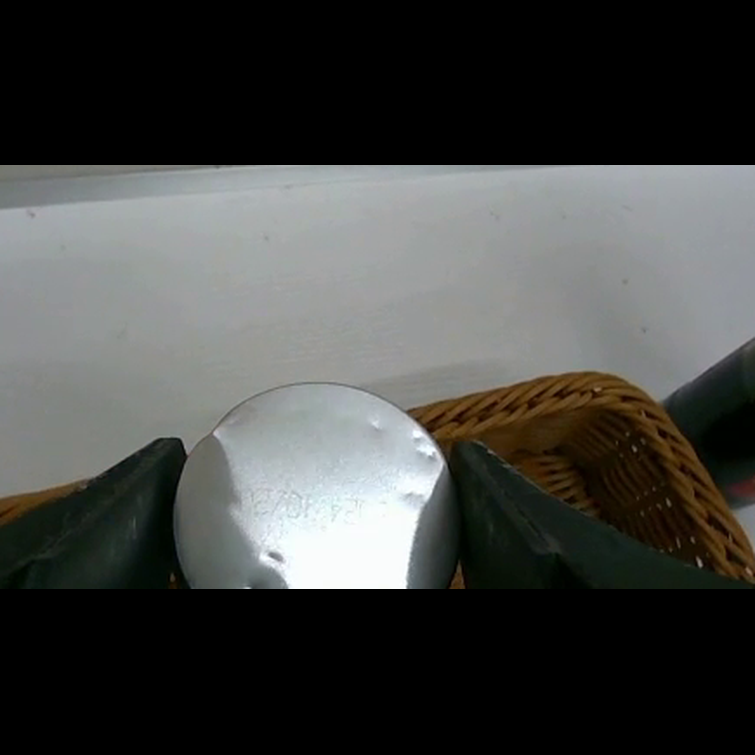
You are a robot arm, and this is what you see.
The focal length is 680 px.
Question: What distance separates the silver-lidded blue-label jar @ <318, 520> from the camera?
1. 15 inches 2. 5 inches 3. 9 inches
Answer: 2

